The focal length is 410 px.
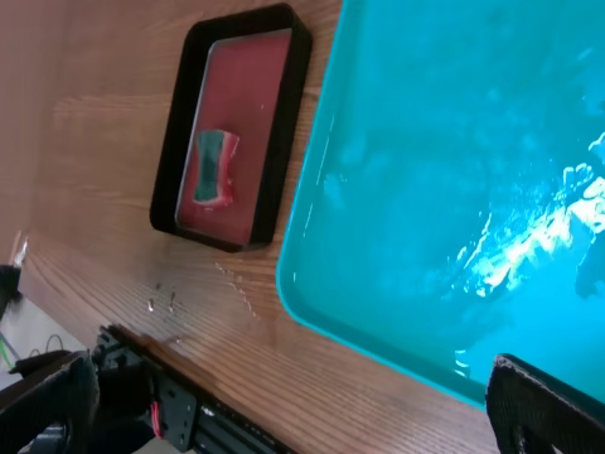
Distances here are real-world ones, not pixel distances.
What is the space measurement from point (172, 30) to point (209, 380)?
513 millimetres

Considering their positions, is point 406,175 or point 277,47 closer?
point 406,175

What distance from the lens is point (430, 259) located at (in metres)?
0.344

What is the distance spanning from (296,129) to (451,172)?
0.176 meters

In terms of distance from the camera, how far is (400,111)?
0.377 metres

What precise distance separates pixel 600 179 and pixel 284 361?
0.311 meters

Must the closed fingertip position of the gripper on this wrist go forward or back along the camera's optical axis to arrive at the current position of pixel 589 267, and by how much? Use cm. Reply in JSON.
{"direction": "forward", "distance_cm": 18.5}

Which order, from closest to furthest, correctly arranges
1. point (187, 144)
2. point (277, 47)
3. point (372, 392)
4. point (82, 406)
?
point (82, 406) < point (372, 392) < point (277, 47) < point (187, 144)

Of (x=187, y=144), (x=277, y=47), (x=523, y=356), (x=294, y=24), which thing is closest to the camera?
(x=523, y=356)

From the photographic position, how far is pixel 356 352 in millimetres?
373

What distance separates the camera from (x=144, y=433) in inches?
19.71

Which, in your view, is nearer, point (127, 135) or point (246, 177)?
point (246, 177)

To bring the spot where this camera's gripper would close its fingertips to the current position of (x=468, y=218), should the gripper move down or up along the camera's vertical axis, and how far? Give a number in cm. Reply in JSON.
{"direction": "up", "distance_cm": 4.1}

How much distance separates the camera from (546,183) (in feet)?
0.987

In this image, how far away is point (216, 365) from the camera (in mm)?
475

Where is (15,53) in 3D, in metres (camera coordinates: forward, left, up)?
(0.811, 0.588, 0.356)

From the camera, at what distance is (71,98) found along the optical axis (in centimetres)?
80.7

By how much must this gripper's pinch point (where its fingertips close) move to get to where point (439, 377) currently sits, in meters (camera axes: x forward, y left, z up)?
(0.232, -0.112, -0.085)

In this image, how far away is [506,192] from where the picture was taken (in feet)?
1.037

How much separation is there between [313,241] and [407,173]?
0.115 m

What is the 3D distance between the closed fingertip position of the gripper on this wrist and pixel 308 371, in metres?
0.324

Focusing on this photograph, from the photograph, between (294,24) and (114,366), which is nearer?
(294,24)

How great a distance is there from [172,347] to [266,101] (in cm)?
33.2

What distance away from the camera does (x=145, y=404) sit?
50.0cm

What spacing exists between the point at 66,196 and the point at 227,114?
44.4 centimetres

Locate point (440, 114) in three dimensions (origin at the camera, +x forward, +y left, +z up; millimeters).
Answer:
(354, -118, 97)

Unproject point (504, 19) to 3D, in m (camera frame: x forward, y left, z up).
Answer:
(0.331, -0.163, 0.167)
